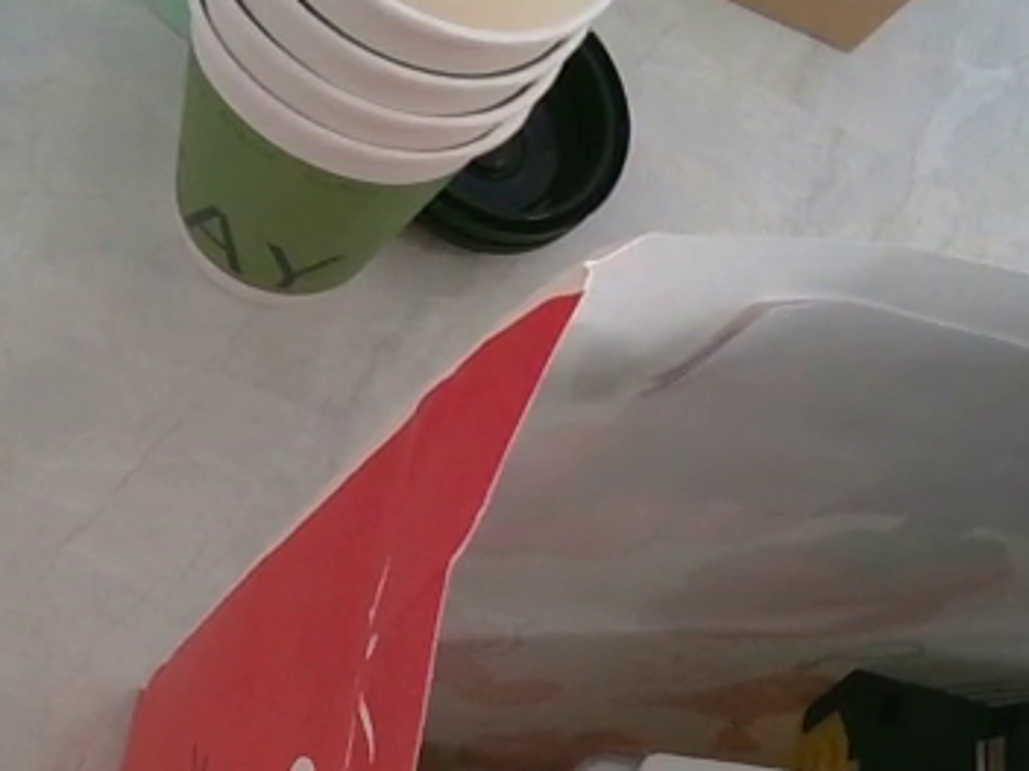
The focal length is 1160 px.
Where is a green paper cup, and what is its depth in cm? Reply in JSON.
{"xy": [291, 203], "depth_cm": 29.9}
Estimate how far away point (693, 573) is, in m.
0.18
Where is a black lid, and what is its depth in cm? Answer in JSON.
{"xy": [526, 192], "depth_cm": 38.9}
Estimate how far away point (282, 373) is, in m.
0.37
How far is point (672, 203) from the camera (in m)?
0.43
